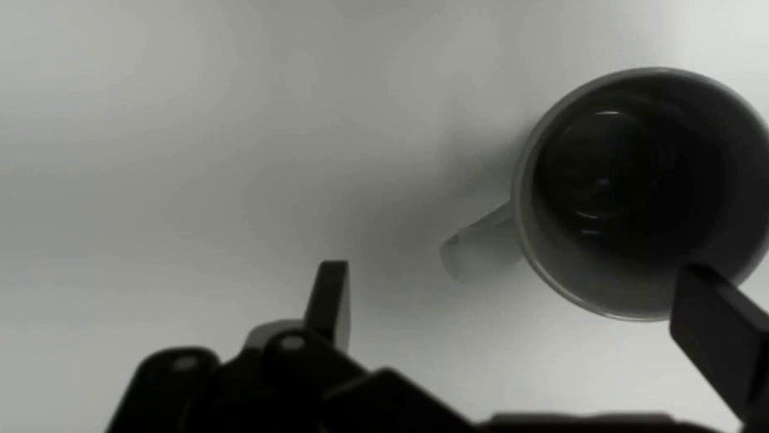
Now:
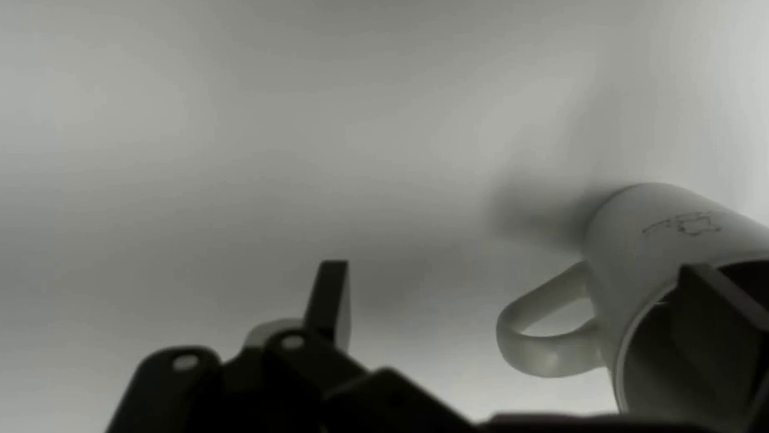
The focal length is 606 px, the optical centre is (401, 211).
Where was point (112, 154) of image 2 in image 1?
[119, 228]
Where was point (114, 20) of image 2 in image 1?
[94, 115]
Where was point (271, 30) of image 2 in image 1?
[214, 81]
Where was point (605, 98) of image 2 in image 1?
[505, 41]
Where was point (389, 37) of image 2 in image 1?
[307, 53]
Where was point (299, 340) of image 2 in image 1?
on the gripper
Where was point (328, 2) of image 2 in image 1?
[251, 42]
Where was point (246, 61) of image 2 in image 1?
[202, 113]
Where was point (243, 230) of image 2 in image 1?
[239, 263]
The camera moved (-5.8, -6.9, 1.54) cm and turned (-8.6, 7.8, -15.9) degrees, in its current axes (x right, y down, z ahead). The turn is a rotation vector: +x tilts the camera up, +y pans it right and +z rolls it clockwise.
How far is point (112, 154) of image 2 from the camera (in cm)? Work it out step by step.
Match in image 1: (119, 228)
Lens distortion: small
With the camera's turn undone = (119, 228) rotated by (8.6, -7.8, 15.9) degrees = (26, 37)
Disparity in y = 37 - 154 = -117 px
Pixels from centre = 37 - 211 = -174 px
Depth = (focal length * move down - pixels from centre * move ahead) / disparity = (606 * (-6.9) - (-174) * 1.54) / (-117) = (-4181.4 - (-267.96)) / (-117) = -3913.44 / (-117) = 33.4 cm
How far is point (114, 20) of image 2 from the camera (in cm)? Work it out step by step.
Match in image 1: (94, 115)
Lens distortion: small
With the camera's turn undone = (94, 115) rotated by (8.6, -7.8, 15.9) degrees = (22, -98)
Disparity in y = -98 - 20 = -118 px
Pixels from centre = -98 - 211 = -309 px
Depth = (focal length * move down - pixels from centre * move ahead) / disparity = (606 * (-6.9) - (-309) * 1.54) / (-118) = (-4181.4 - (-475.86)) / (-118) = -3705.54 / (-118) = 31.4 cm
